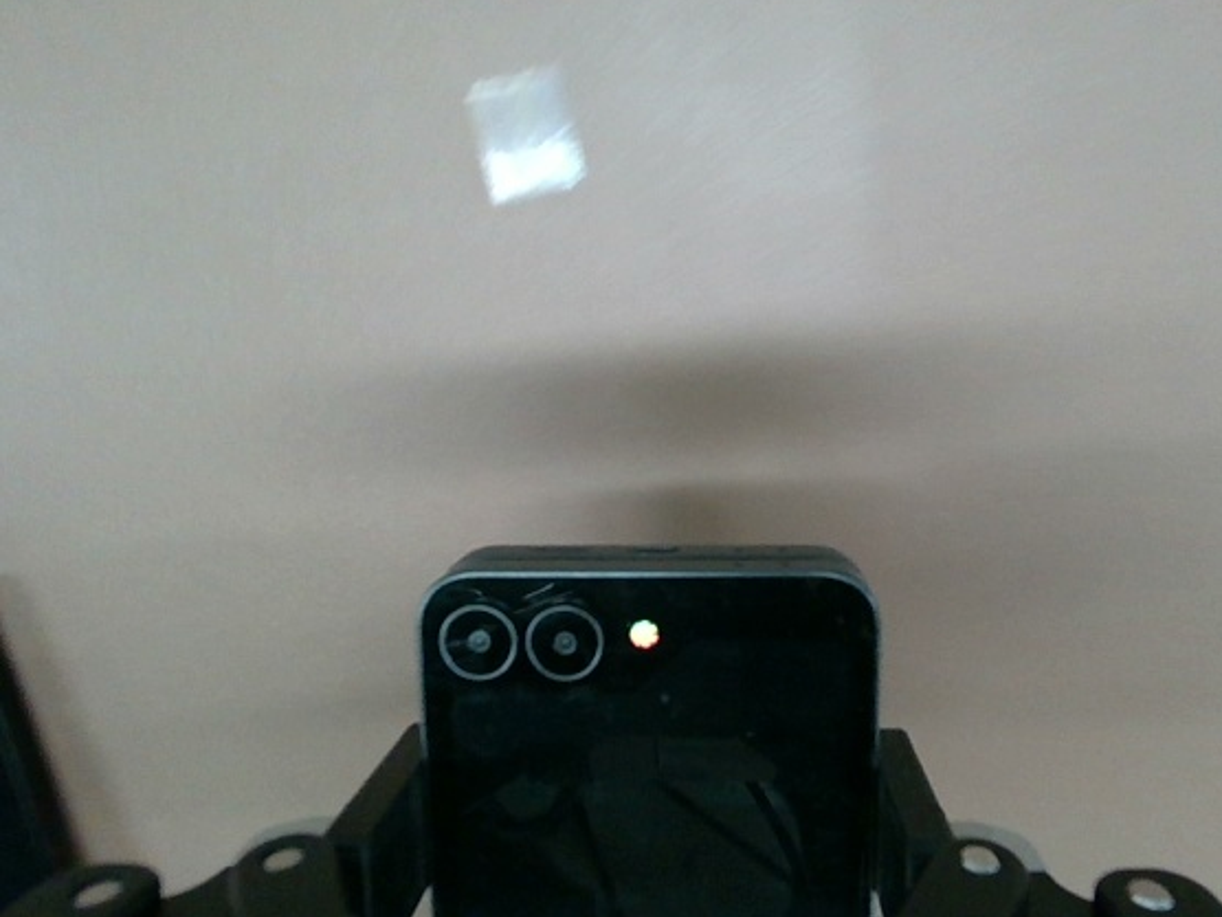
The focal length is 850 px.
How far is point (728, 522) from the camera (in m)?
0.254
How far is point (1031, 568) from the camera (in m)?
0.257
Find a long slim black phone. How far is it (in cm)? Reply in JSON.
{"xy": [651, 717], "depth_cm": 13.2}
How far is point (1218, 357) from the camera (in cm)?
24.3
